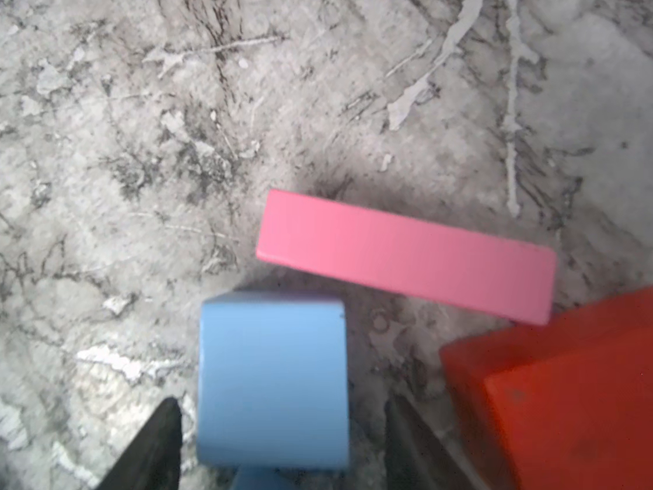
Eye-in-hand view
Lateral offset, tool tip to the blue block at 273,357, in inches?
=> left: 0.1 in
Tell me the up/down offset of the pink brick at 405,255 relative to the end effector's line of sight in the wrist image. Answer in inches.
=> up: 1.6 in
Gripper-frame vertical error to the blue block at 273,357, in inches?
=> up: 1.0 in
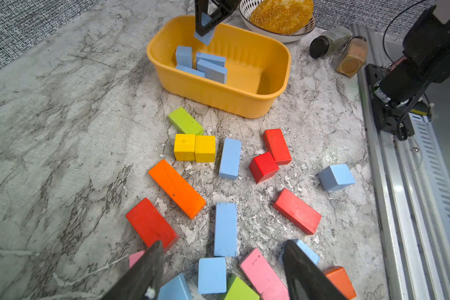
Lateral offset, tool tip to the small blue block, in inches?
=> left: 0.4 in
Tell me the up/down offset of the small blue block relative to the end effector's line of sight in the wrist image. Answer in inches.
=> down: 3.8 in
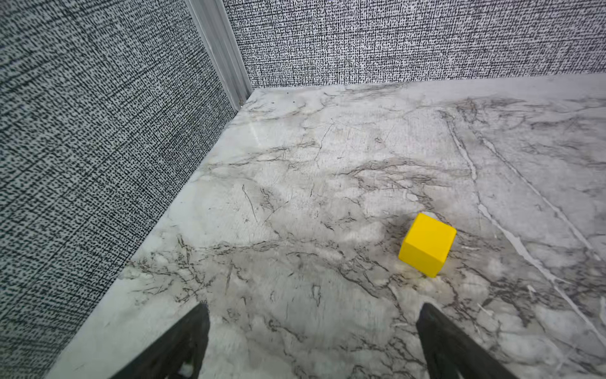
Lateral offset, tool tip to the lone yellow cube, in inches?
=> right: 3.3 in
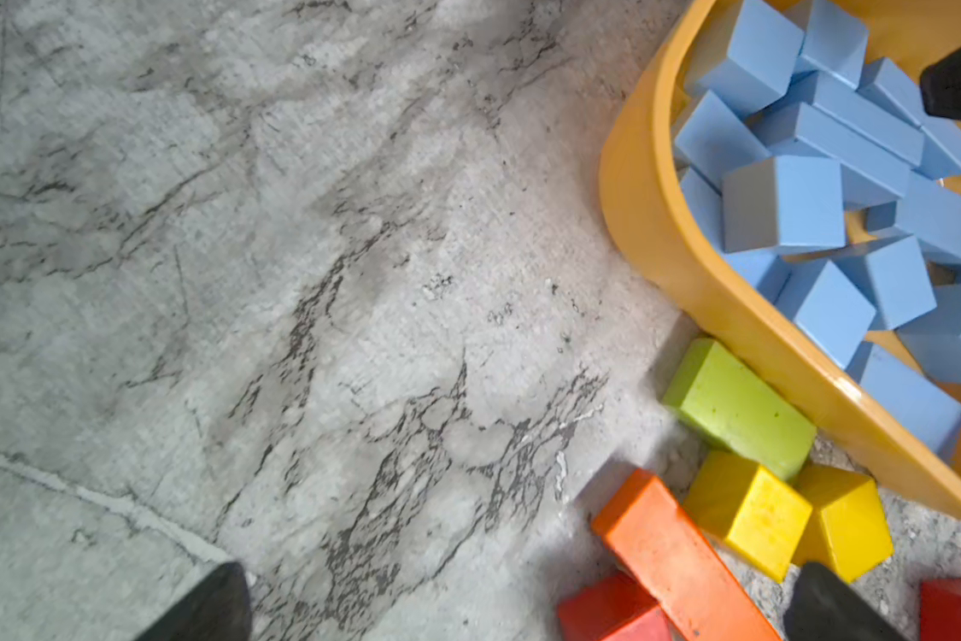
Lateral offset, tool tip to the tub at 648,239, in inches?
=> right: 1.8 in
